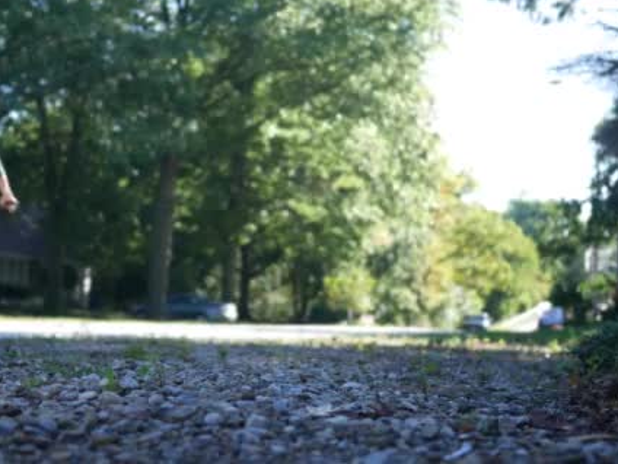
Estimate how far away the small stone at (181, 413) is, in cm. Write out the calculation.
Edge pixels: (166, 415), (196, 411)
Actual size ≈ 16.3 cm
Size in pixels = √((196 - 166)² + (415 - 411)²) = 30 px
Focal length ≈ 1030 px
Distance from the camera = focal length · actual size / size in pixels = 1030 · 16.3 / 30 = 559.6 cm
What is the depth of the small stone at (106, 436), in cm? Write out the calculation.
Edge pixels: (91, 439), (117, 436)
Actual size ≈ 11.8 cm
Size in pixels = √((117 - 91)² + (439 - 436)²) = 26 px
Distance from the camera = focal length · actual size / size in pixels = 1030 · 11.8 / 26 = 467.5 cm
